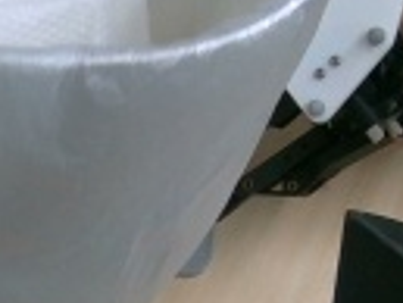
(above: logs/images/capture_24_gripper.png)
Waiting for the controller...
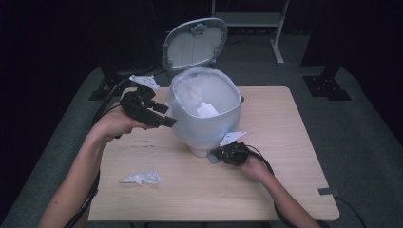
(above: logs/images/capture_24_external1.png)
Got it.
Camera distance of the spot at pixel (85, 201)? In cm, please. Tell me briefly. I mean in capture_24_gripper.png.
The camera is 15.0 centimeters from the spot at pixel (85, 201).
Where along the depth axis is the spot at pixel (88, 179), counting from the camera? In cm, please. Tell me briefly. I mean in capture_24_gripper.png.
Somewhere near 14.5 centimeters.
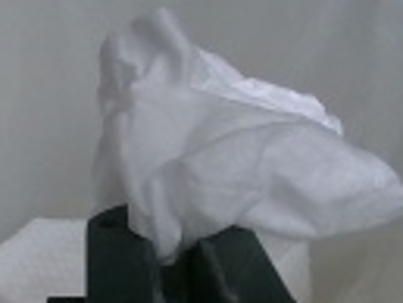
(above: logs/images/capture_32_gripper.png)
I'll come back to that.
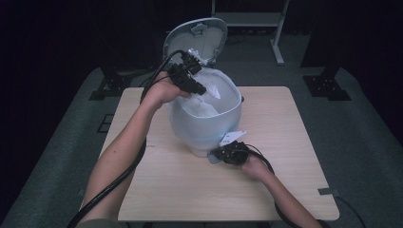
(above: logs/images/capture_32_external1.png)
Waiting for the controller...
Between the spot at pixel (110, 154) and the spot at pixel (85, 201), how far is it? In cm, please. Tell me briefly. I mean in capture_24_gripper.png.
roughly 1.4 centimeters
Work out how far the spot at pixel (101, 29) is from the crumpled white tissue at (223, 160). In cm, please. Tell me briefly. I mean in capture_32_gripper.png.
Close to 10.4 centimeters.
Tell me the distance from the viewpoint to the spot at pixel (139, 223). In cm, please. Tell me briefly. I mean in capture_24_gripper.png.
It's roughly 16.6 centimeters from the lens.
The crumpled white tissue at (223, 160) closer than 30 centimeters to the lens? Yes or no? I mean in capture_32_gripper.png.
Yes.
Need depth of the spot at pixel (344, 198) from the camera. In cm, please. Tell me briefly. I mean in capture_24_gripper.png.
Roughly 42.0 centimeters from the viewpoint.
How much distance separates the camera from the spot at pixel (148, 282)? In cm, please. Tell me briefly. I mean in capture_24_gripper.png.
It's about 19.5 centimeters away.
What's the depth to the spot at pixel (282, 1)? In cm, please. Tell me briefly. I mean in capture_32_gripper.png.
18.6 centimeters, roughly.
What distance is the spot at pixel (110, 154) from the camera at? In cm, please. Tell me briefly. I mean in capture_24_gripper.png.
Roughly 14.3 centimeters.
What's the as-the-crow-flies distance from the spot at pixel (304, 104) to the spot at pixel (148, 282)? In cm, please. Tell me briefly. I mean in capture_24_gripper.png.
Somewhere around 11.3 centimeters.
